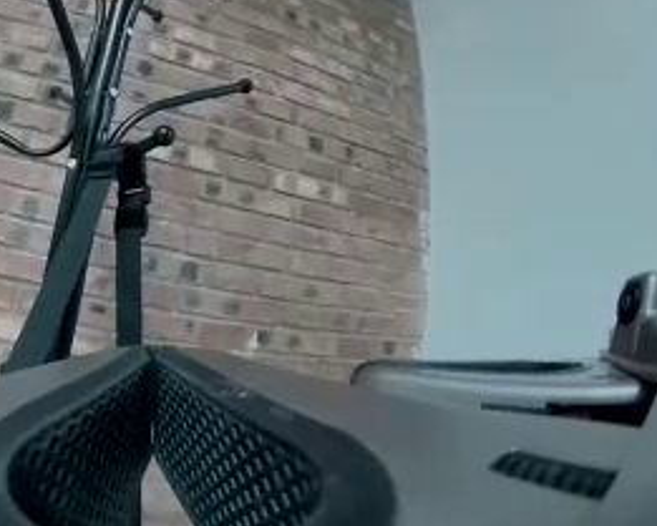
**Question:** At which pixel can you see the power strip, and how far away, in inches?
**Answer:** The camera can't see the power strip from here.

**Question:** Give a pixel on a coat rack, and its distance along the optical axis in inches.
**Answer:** (106, 91), 14.2 inches

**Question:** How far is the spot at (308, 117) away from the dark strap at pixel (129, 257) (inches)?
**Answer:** 28.0 inches

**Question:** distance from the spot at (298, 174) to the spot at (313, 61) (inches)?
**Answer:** 13.0 inches

